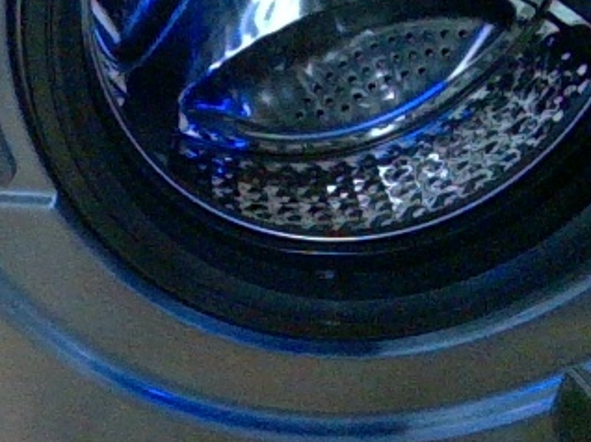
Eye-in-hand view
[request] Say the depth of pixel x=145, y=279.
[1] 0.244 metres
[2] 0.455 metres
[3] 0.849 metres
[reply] [2] 0.455 metres
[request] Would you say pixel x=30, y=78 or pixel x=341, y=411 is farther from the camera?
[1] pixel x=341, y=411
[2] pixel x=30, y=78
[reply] [1] pixel x=341, y=411
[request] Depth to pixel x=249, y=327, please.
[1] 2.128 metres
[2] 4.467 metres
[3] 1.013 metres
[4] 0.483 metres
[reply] [4] 0.483 metres
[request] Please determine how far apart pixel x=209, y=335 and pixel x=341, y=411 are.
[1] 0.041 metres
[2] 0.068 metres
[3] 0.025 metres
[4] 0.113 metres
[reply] [4] 0.113 metres
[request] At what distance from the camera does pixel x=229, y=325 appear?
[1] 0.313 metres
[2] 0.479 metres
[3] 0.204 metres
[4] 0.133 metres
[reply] [2] 0.479 metres
